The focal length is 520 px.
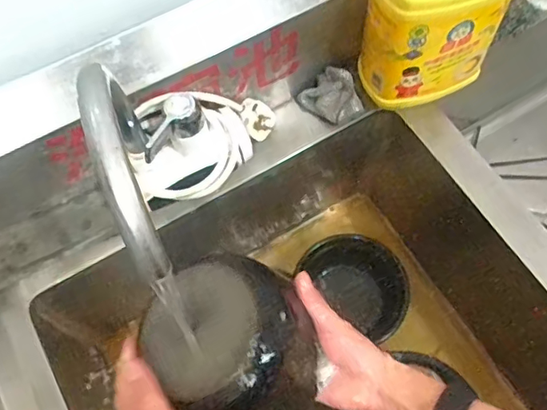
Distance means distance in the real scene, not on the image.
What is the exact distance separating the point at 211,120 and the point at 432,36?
251 mm

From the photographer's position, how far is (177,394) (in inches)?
16.66

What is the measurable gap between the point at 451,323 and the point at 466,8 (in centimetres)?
49.8

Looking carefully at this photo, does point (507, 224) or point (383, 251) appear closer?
point (507, 224)

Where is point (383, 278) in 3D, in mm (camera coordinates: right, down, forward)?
(167, 112, 786)

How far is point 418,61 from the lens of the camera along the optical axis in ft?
1.902

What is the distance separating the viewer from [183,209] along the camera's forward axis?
630 mm

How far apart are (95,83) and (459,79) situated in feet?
1.532

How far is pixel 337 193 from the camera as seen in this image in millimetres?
887

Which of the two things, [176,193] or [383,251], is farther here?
[383,251]

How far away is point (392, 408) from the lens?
427 millimetres

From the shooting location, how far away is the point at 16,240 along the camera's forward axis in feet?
1.882

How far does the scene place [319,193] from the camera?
887 mm

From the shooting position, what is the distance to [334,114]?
664 millimetres

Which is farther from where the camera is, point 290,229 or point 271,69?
point 290,229

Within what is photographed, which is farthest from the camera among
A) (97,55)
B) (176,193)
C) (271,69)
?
(271,69)

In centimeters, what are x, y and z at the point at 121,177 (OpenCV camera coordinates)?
(-9.4, -1.7, 32.3)

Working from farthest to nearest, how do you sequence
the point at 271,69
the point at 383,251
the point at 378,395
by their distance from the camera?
the point at 383,251 > the point at 271,69 > the point at 378,395

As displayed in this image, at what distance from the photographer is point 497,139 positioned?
1.070m

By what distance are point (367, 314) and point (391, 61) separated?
39.0 cm

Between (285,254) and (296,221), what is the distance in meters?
0.060

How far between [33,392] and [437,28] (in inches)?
22.10

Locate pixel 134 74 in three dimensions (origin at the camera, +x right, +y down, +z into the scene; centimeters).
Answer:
(-13.5, -12.6, 50.5)
